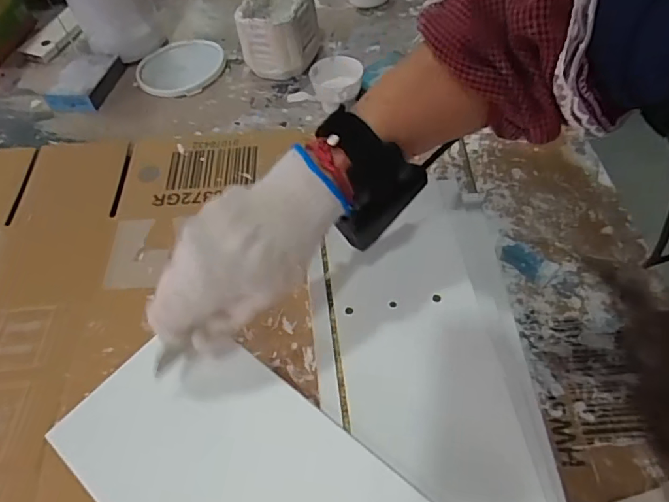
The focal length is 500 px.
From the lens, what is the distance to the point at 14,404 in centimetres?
41.4

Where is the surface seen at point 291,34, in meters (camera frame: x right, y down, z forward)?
(-0.053, -0.266, 0.610)

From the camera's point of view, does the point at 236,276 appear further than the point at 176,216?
No

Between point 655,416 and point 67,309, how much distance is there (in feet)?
1.646

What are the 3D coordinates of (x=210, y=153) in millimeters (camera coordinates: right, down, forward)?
(-144, -112, 573)

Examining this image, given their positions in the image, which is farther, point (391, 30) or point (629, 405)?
point (391, 30)

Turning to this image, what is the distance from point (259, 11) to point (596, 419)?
0.607m

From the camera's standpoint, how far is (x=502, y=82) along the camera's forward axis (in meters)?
0.281

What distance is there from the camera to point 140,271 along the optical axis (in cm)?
48.6

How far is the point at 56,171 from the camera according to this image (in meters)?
0.567

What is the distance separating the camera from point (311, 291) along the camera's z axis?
372 millimetres

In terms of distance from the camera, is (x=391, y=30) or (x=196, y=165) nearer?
(x=196, y=165)

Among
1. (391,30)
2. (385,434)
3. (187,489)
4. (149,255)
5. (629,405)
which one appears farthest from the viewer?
(391,30)

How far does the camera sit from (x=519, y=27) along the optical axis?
25.9 cm

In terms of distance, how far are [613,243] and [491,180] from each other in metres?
0.129

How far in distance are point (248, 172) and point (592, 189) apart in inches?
14.20

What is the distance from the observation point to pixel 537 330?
16.30 inches

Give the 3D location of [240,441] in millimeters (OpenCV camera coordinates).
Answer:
(-56, 113, 295)

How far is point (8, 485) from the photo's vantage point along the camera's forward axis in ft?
1.232

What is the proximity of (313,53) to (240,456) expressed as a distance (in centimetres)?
59.5

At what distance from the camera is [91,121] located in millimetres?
657

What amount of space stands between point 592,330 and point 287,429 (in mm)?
268

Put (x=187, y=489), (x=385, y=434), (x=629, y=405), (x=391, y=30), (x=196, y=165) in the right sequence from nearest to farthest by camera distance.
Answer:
(x=187, y=489), (x=385, y=434), (x=629, y=405), (x=196, y=165), (x=391, y=30)
